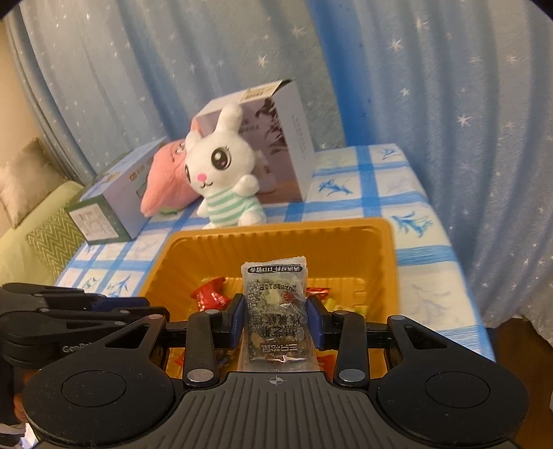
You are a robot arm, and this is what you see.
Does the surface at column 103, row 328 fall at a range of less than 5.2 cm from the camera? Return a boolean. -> False
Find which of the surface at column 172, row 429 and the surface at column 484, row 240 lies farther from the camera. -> The surface at column 484, row 240.
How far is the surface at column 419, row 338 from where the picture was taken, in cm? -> 7.4 cm.
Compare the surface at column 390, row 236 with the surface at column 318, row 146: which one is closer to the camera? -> The surface at column 390, row 236.
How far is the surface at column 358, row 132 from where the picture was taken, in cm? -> 52.5 cm.
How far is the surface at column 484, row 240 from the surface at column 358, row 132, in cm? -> 40.7 cm.
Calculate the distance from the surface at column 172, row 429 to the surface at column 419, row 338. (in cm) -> 7.8 cm.
